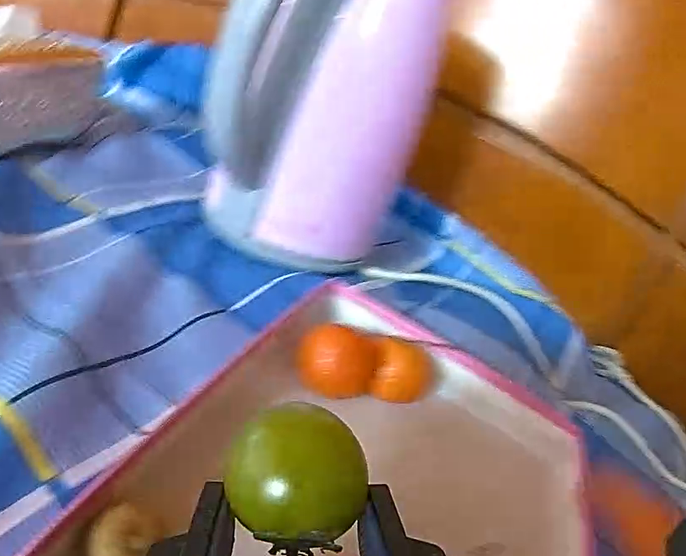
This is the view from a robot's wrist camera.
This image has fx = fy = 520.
Q1. dist the spot at <636, 4> to the pink-rimmed tray at pixel <467, 466>? Report lengths in mm. Roughly is fine. Number only.
A1. 476

Q2. dist the small tan fruit at pixel <123, 537> to the spot at <96, 517>? Report lengths in mm. Roughly is fine. Number only.
A2. 12

Q3. dist the green tomato at pixel <296, 470> to the patterned box at pixel <5, 97>? Report lengths in mm. Roughly is fine. Number only.
A3. 404

Q4. dist the spot at <411, 136> to the spot at <106, 225>? Report lengths in mm. Roughly is fine. Number only.
A4. 228

Q5. dist the spot at <18, 488> to the spot at <123, 226>? Report lengths in mm. Roughly is fine. Number only.
A5. 229

